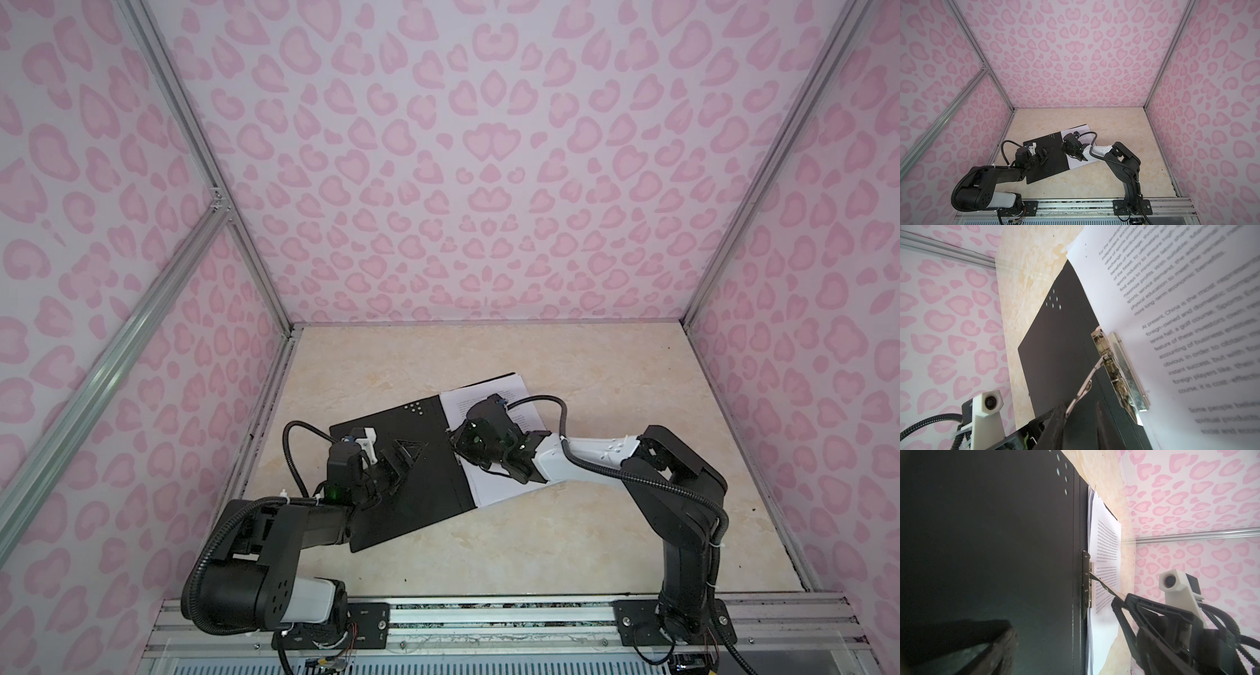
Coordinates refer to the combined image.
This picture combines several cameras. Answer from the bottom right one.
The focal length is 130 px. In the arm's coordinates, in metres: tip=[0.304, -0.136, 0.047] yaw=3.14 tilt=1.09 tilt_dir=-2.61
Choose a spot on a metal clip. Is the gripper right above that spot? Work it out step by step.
Metal clip: at (1086, 582)
Where the gripper would land: (1036, 622)
Error right in the picture ~ 0.091 m
Error up in the picture ~ 0.023 m
Picture right, in the arm's axes = (cos(yaw), sin(yaw)) = (cos(3.14), sin(3.14)) = (-1.000, 0.002)
Picture up, in the arm's axes = (-sin(yaw), cos(yaw)) = (-0.002, -1.000)
Move = error right * picture right + error up * picture up = 0.091 * (-1.000, 0.002) + 0.023 * (-0.002, -1.000) = (-0.091, -0.023) m
New position = tip + move = (0.304, -0.136) + (-0.091, -0.023) = (0.213, -0.159) m
Distance to move = sqrt((-0.091)**2 + (-0.023)**2) = 0.094 m
Lined up (within 0.02 m)? 0.094 >= 0.02, so no
